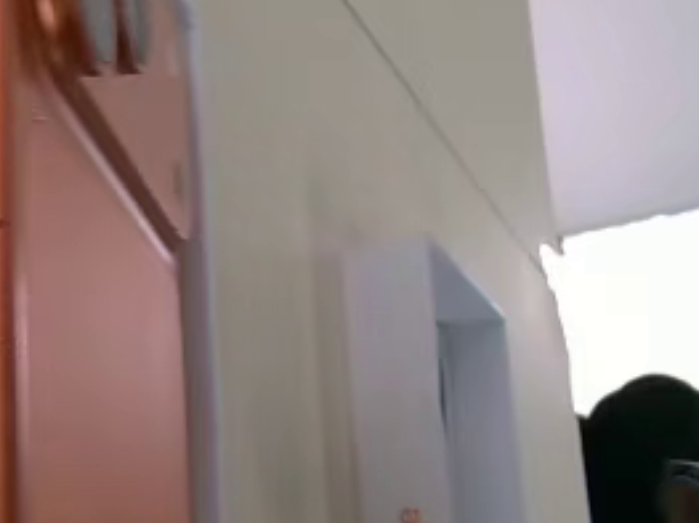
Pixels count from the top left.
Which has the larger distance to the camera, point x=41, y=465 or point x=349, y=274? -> point x=349, y=274
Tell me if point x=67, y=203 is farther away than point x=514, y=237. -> no
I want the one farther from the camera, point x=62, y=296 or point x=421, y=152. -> point x=421, y=152
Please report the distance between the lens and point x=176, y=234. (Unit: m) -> 0.146
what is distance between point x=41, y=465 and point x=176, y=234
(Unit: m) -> 0.066
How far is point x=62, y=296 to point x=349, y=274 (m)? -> 0.225
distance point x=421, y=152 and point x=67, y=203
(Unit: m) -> 0.337
